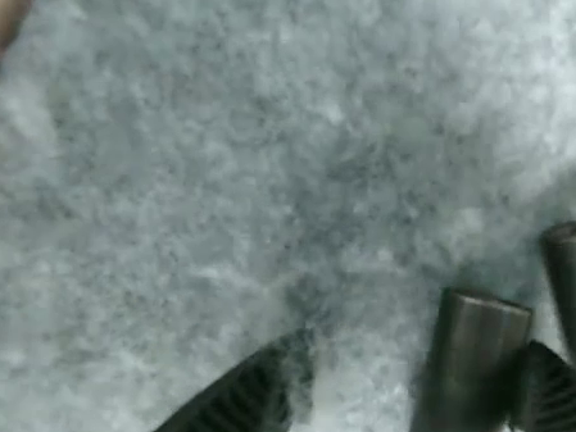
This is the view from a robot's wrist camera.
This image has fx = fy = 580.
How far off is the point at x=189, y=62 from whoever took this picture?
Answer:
~11.3cm
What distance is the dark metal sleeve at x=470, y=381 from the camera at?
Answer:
~11.0cm
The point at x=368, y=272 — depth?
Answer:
~11.7cm
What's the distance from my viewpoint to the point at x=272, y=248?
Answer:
~11.7cm
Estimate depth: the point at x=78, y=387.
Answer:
~12.0cm
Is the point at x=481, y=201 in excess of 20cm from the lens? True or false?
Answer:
false
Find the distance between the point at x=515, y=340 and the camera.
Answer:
~11.1cm
